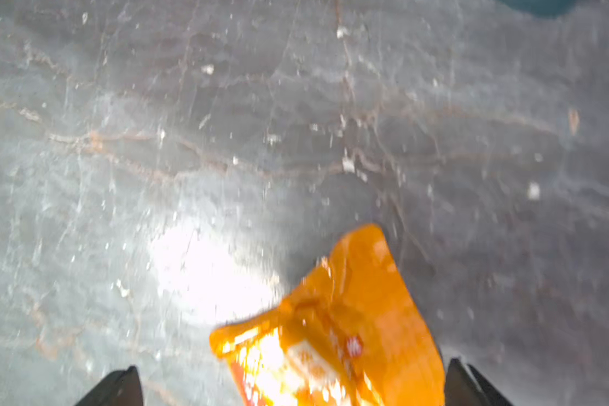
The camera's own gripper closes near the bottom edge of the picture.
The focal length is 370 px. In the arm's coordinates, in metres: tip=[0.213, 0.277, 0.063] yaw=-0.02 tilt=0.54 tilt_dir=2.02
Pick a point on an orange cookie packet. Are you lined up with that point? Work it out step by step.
Orange cookie packet: pixel (343, 343)
Where the gripper would land: (318, 342)
Gap right in the image ≈ 0.010 m
Gap up in the image ≈ 0.000 m
Image right, in the arm's axes = (cos(yaw), sin(yaw)) = (cos(-0.02), sin(-0.02)) = (1.000, -0.020)
Image up, in the arm's axes = (-sin(yaw), cos(yaw)) = (0.020, 1.000)
Move = gap right × image right + gap up × image up = 0.010 × (1.000, -0.020) + 0.000 × (0.020, 1.000) = (0.010, 0.000) m
New position = tip + move = (0.213, 0.277) + (0.010, 0.000) = (0.223, 0.277) m
Distance to move = √(0.010² + 0.000²) = 0.010 m
Lined up (within 0.02 m)? 0.010 < 0.02, so yes
